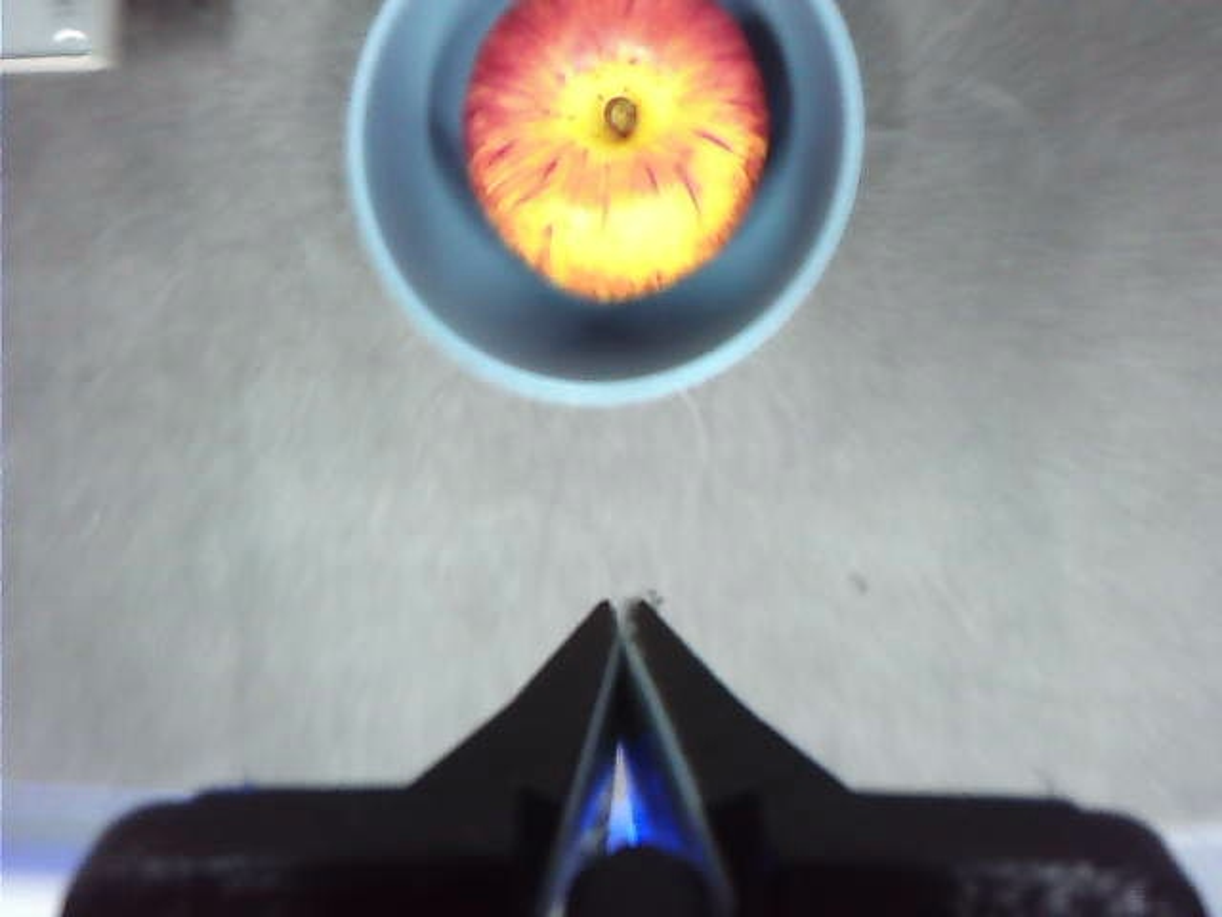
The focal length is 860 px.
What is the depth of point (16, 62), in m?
0.286
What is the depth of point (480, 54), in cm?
22.1
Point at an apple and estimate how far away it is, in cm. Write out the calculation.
Position in the image: (617, 113)
Edge pixels: (466, 150), (766, 150)
Apparent size = 766 - 466 = 300 px
Actual size ≈ 7.6 cm
Depth = focal length * actual size / apparent size = 860 * 7.6 / 300 = 21.8 cm
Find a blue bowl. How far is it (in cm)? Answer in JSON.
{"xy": [548, 344], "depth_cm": 23.5}
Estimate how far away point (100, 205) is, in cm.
28.5
